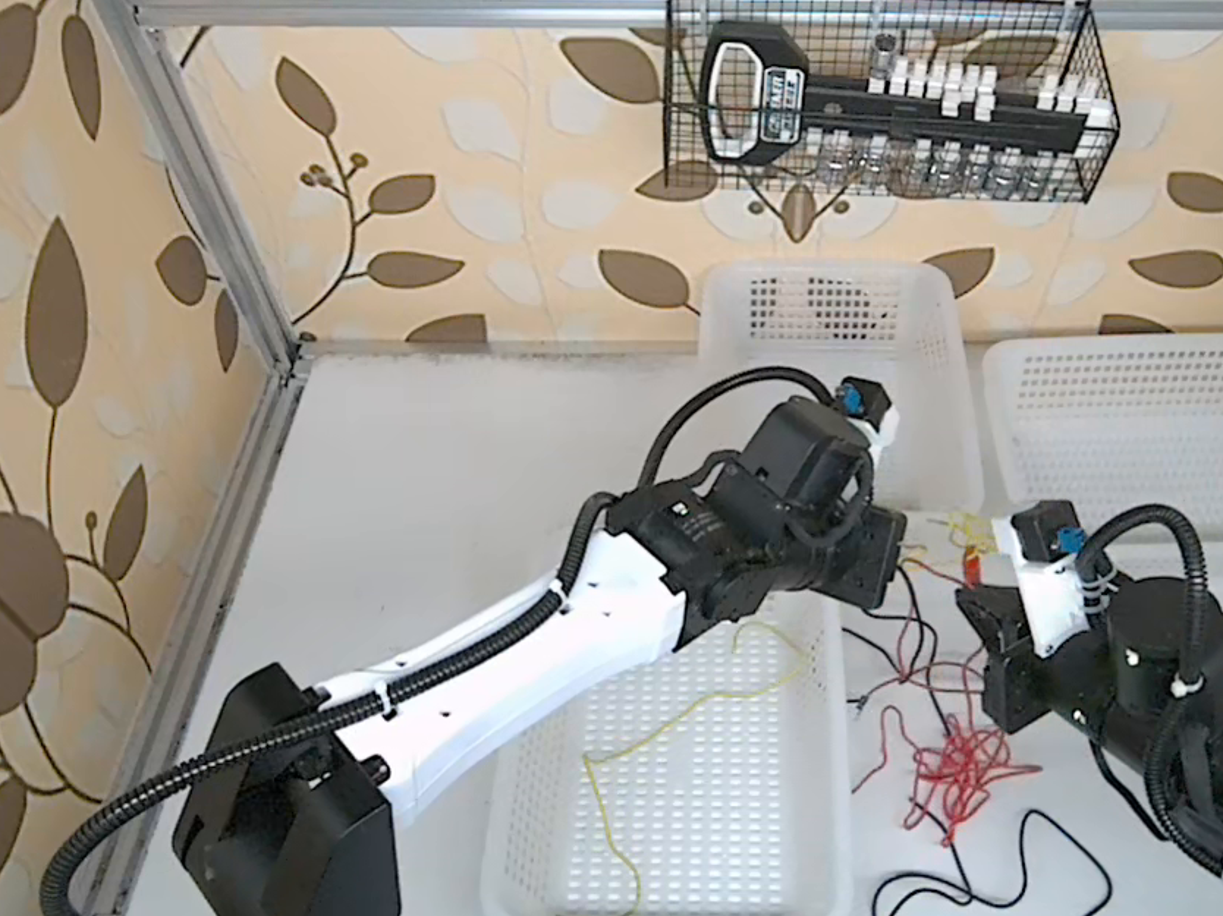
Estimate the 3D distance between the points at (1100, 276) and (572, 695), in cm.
87.1
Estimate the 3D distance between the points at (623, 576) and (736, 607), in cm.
7.6
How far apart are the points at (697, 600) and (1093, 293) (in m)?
0.808
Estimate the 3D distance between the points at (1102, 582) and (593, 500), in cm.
30.1
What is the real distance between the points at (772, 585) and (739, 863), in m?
0.360
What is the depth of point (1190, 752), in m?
0.559
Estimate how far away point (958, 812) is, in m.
0.882
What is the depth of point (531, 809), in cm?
83.6
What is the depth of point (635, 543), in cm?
56.4
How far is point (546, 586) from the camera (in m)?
0.537
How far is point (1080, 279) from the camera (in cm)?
118.5
